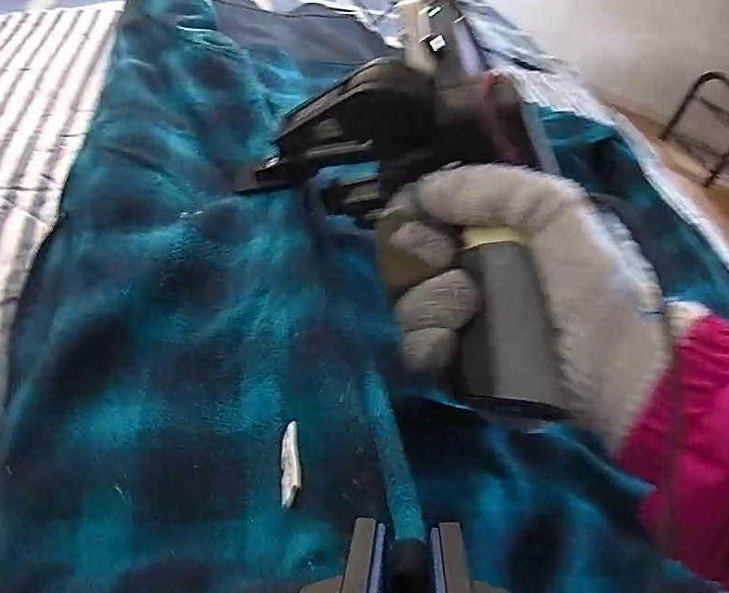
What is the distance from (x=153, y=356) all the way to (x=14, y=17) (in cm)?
54.6

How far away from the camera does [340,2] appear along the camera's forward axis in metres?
0.826

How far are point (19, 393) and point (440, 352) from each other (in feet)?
0.530

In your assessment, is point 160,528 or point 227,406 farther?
point 227,406

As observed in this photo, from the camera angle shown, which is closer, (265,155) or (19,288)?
(19,288)

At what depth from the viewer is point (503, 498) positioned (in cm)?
24.0

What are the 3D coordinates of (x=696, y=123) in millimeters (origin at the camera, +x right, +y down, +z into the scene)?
(1340, -776, 2028)

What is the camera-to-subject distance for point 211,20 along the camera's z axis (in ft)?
1.396

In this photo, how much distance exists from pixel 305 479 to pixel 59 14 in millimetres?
601

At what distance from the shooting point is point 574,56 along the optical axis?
194.4 centimetres

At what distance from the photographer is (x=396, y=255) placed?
0.218m

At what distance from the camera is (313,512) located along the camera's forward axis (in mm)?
190

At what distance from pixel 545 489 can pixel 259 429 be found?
0.138 m

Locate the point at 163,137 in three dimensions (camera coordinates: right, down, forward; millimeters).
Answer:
(-124, -102, 332)

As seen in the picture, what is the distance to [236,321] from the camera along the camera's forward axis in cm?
24.6

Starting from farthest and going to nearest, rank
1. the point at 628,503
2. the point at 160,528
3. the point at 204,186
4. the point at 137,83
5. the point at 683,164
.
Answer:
the point at 683,164, the point at 137,83, the point at 204,186, the point at 628,503, the point at 160,528

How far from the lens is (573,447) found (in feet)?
0.876

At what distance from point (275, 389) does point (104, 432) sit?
0.070 meters

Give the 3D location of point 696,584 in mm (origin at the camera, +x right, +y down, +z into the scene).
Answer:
(171, 141, 231)

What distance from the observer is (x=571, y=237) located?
19.2 centimetres

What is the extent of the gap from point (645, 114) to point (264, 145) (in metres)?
2.313

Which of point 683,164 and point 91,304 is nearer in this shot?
point 91,304

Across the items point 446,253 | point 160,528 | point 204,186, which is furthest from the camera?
point 204,186
